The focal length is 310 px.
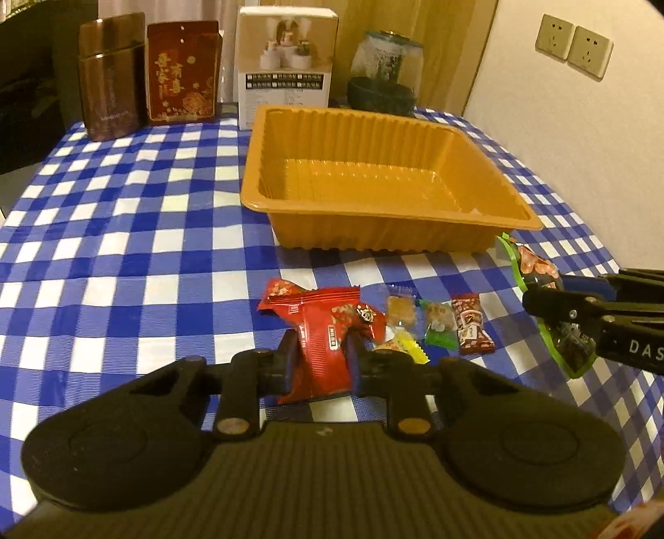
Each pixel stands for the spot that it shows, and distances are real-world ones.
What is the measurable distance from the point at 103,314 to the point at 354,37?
587 millimetres

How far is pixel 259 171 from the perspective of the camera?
9.08 inches

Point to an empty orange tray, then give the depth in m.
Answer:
(386, 220), 0.234 m

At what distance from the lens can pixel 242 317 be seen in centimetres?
21.4

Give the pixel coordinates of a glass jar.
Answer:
[386, 79]

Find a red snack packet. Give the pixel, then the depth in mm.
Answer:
(326,336), 150 mm

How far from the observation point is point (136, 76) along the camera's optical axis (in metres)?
0.338

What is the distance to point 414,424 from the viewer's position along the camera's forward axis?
0.061m

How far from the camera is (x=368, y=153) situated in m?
0.383

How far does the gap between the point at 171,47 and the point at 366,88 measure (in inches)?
12.63

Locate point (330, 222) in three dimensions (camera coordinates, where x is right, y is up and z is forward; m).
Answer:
(0.006, 0.030, 0.232)

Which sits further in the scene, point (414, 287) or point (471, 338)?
point (414, 287)

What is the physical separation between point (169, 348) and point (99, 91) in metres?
0.393

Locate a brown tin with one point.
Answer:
(110, 79)

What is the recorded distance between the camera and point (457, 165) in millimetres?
365

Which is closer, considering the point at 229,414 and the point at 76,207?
the point at 229,414

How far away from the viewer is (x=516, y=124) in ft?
1.701

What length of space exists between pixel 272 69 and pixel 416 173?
0.250 meters

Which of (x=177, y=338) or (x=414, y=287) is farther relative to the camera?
(x=414, y=287)

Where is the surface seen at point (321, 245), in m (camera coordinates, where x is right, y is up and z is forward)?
(-0.001, 0.014, 0.263)

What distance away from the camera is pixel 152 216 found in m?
0.269

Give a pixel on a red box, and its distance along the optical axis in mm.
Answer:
(183,73), 357 mm

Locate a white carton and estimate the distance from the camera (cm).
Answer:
[286, 62], 36.3 cm
